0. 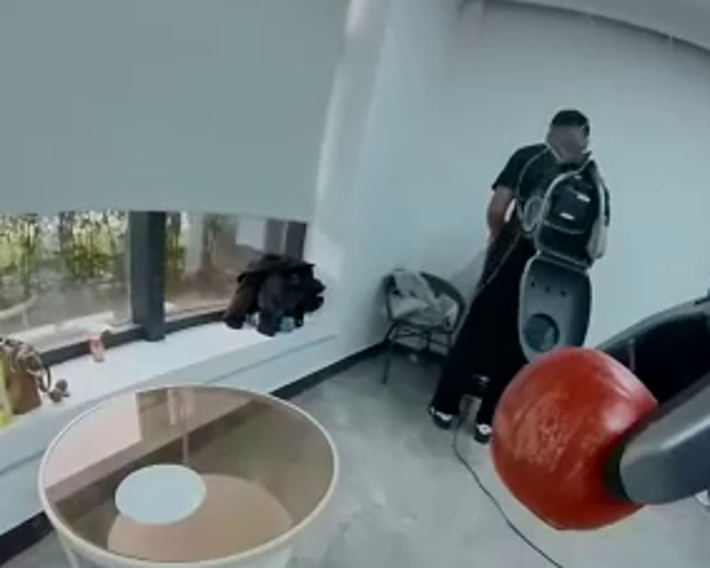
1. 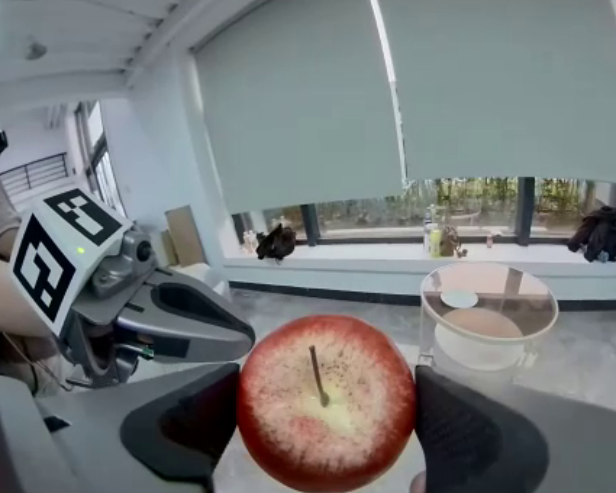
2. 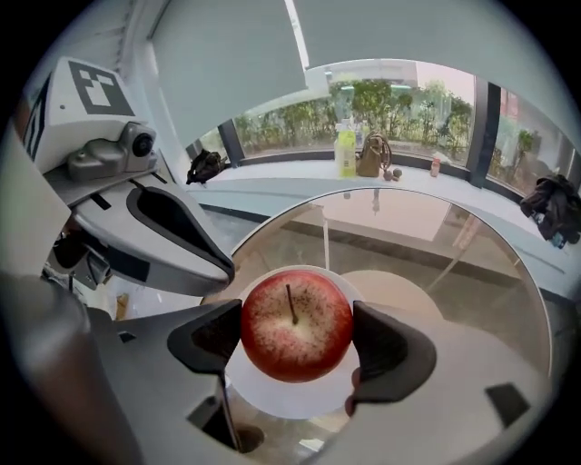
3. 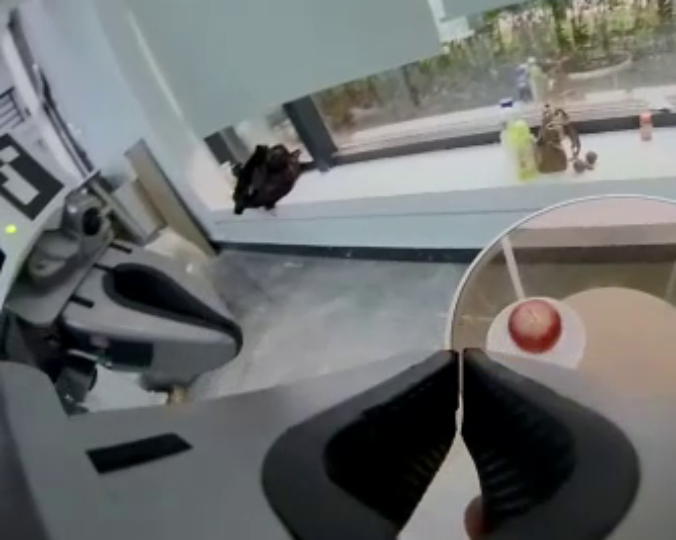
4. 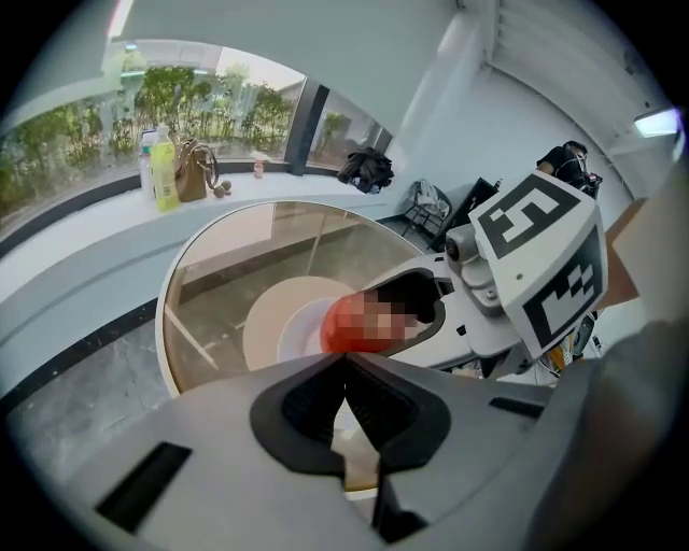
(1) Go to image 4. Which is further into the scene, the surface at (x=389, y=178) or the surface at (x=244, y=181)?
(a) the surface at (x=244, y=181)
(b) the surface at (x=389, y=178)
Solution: b
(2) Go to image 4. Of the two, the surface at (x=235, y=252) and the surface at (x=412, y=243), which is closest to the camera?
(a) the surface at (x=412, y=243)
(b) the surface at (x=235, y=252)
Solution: b
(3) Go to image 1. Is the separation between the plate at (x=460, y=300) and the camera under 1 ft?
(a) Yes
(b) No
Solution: b
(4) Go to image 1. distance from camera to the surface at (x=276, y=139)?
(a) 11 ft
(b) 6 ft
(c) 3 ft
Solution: b
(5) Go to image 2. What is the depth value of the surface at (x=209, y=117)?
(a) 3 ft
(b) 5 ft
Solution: a
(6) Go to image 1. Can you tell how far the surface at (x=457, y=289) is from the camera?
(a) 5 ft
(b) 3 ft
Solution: b
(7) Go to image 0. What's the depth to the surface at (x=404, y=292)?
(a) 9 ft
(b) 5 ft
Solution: a
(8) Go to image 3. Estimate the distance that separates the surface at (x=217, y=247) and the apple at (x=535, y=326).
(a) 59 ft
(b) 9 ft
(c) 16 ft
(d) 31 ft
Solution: b
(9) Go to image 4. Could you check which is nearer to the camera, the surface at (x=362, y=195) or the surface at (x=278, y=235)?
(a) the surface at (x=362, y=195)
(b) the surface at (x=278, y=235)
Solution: b
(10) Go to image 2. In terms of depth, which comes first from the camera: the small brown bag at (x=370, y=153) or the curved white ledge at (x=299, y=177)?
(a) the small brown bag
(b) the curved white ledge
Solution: a
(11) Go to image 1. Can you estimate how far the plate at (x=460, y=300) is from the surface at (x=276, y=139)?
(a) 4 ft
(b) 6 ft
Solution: b
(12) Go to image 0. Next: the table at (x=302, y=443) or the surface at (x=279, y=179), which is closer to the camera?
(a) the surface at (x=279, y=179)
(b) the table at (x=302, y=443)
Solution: b
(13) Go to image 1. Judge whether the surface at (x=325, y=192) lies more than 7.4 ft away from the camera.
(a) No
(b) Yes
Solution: a
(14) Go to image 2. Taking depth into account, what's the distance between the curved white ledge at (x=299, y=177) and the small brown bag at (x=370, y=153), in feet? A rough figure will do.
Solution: 1 ft
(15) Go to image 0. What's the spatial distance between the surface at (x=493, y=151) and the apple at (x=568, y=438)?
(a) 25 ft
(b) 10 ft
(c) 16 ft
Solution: b
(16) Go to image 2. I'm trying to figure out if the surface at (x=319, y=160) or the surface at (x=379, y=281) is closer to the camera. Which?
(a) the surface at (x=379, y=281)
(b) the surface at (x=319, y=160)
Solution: a
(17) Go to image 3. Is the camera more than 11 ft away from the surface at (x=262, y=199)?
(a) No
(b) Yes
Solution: a
